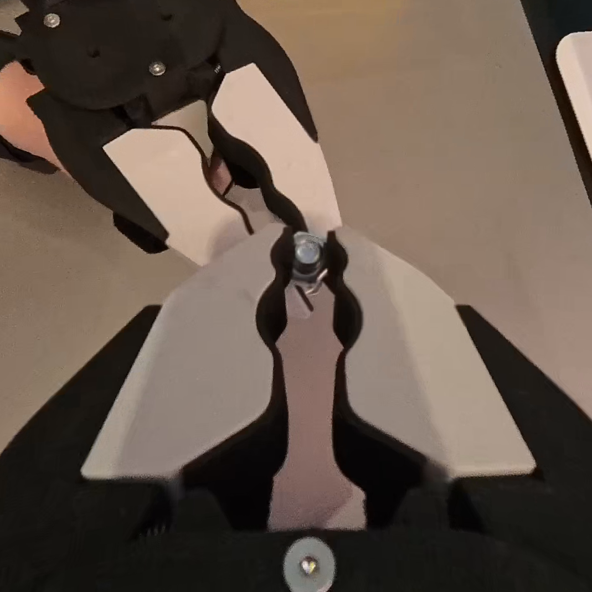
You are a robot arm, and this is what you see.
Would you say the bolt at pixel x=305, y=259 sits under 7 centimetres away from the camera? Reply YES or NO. NO.
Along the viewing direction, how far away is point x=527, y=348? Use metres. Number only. 0.317
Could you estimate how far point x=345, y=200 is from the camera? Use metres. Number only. 0.313
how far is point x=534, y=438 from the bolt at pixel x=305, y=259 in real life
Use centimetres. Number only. 8.1
